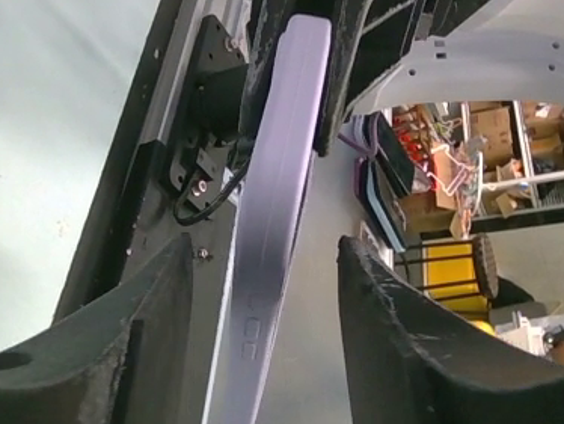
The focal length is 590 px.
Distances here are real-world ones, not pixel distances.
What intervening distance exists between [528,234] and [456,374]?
4.648 metres

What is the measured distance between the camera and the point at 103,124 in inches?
16.33

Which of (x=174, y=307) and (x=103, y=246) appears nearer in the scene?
(x=174, y=307)

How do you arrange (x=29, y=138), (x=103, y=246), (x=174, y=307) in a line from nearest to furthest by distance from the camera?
(x=174, y=307) < (x=29, y=138) < (x=103, y=246)

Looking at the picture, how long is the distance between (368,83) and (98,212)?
0.264m

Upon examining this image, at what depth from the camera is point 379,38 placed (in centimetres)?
20.2

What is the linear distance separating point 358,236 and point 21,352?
78.7 centimetres

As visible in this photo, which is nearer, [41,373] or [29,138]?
[41,373]

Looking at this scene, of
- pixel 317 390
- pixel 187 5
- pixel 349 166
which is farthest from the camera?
pixel 349 166

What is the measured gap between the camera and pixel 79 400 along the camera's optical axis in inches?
2.49

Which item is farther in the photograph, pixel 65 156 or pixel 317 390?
pixel 317 390

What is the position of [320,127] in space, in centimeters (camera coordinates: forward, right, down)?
(15.7, 1.0, -2.3)

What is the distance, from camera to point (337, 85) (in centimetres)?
15.7

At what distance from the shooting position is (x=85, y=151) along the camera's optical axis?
1.297ft

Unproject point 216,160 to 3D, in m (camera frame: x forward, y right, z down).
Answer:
(0.521, -0.058, -0.046)

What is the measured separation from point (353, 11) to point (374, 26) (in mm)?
43

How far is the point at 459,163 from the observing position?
157.88 inches

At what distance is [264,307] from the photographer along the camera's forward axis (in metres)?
0.129

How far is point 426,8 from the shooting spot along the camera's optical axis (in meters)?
0.221

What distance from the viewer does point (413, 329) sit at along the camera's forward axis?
8.7 cm

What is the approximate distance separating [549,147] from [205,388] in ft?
13.823

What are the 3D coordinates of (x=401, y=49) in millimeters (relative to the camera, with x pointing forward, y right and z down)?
(206, 42, -58)
